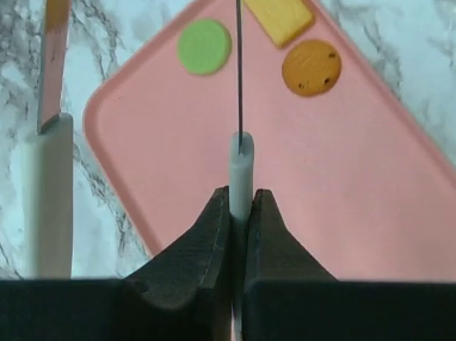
A gripper closing on the orange biscuit at 312,67 needs an opening of about four centimetres.
The z-distance from the camera to the green biscuit at 205,39 is thirty-seven centimetres.
Along the camera's viewing axis, the orange biscuit at 312,67 is thirty-four centimetres out.
